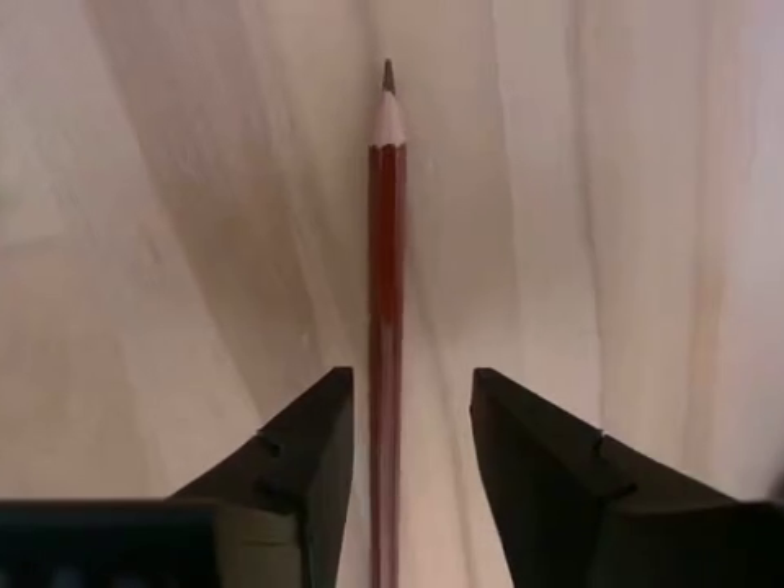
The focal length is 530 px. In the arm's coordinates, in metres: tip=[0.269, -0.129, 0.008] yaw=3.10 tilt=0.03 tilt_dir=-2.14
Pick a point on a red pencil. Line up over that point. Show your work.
Red pencil: pixel (384, 278)
Where the gripper would land: (410, 350)
Error right in the picture ≈ -0.006 m
Error up in the picture ≈ 0.020 m
Picture right, in the arm's axes = (cos(yaw), sin(yaw)) = (cos(3.10), sin(3.10)) = (-0.999, 0.042)
Picture up, in the arm's axes = (-sin(yaw), cos(yaw)) = (-0.042, -0.999)
Move = error right · picture right + error up · picture up = -0.006 · (-0.999, 0.042) + 0.020 · (-0.042, -0.999) = (0.005, -0.020) m
Target = tip + move = (0.269, -0.129) + (0.005, -0.020) = (0.274, -0.149) m
Length of the move = √(0.005² + (-0.020)²) = 0.021 m
Lined up before moving (within 0.02 m)? 0.021 ≥ 0.02, so no
